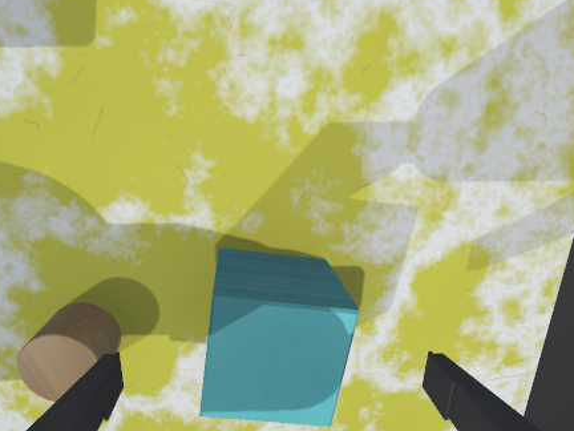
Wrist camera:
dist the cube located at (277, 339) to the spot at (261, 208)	60 millimetres.
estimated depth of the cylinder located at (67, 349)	132 millimetres.
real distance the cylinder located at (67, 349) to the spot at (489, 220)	191 millimetres.
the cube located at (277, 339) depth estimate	119 millimetres.
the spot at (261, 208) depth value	158 millimetres.
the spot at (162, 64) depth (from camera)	139 millimetres.
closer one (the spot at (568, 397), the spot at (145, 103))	The spot at (145, 103).
